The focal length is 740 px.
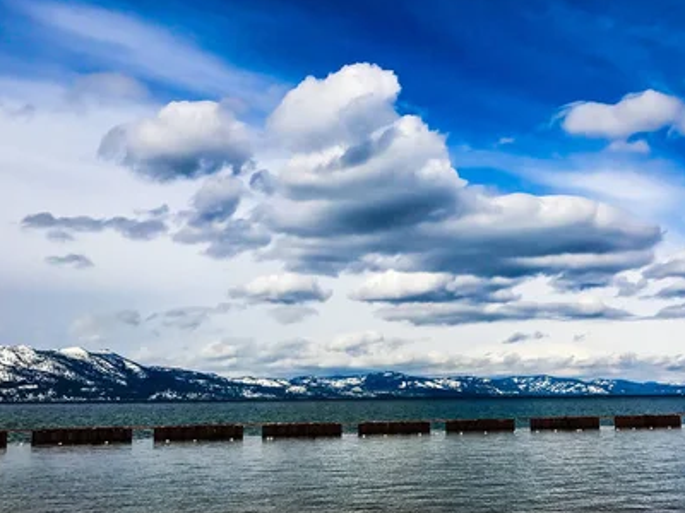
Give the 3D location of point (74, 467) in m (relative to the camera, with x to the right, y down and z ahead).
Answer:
(-23.95, 19.06, 69.42)

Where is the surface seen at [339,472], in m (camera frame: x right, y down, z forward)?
(-0.11, 17.92, 61.89)

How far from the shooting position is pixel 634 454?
73.2 meters

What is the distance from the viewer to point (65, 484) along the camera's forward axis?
56.4 meters

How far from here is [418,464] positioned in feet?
221

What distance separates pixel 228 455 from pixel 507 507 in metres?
45.9

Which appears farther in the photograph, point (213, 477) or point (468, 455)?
point (468, 455)

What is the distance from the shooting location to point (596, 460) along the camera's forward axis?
66.6 m

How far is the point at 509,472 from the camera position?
58.4 meters

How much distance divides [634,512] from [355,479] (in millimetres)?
23554

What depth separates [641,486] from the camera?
48.0m

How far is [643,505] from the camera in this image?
4042 cm

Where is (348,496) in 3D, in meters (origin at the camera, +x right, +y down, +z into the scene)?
(0.46, 15.24, 47.41)

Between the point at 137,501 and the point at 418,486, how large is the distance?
18271mm

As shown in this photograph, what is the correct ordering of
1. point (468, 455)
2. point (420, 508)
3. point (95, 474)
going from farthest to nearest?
point (468, 455), point (95, 474), point (420, 508)

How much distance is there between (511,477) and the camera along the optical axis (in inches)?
2154

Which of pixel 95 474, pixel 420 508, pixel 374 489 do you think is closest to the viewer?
pixel 420 508

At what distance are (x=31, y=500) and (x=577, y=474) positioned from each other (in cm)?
3810

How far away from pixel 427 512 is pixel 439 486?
10.9 metres

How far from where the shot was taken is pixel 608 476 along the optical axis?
177 ft

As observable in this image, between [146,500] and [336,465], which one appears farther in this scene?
[336,465]

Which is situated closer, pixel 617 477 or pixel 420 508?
pixel 420 508

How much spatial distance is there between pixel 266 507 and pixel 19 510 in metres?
14.0
